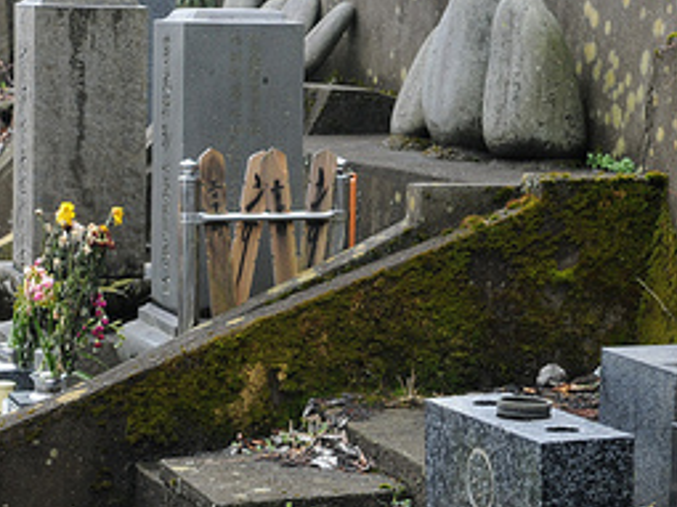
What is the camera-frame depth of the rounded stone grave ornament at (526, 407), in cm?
437.5
